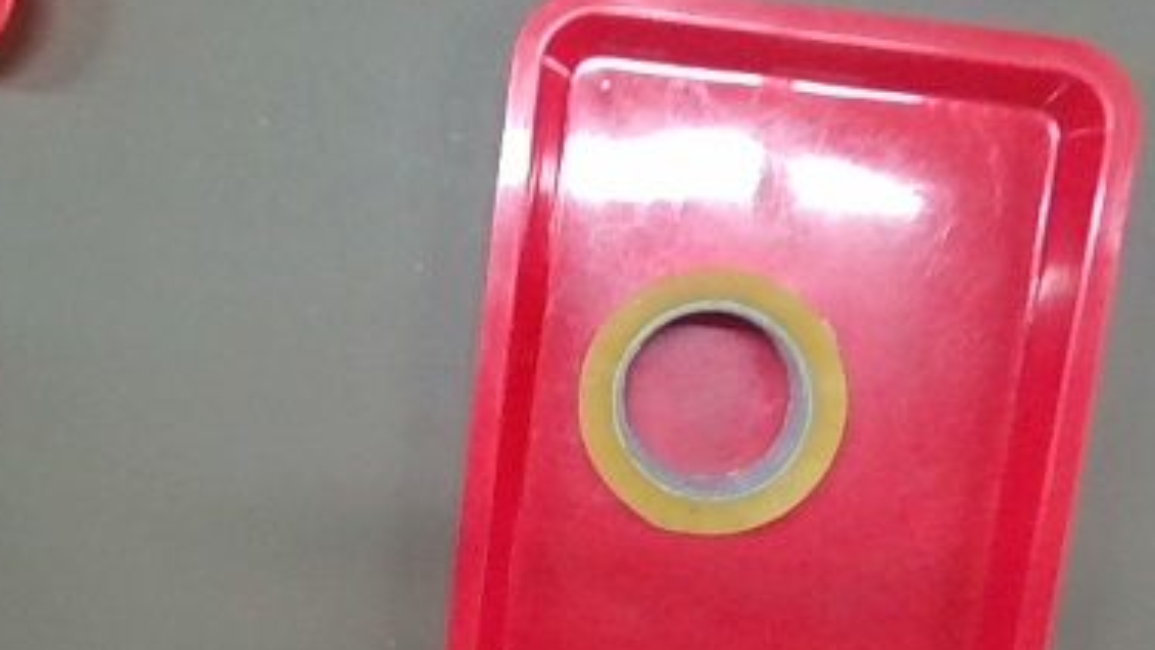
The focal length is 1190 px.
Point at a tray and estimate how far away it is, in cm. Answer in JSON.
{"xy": [868, 642], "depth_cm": 55.3}
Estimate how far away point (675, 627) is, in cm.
55.5
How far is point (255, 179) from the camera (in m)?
0.535
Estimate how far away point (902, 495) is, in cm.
54.3
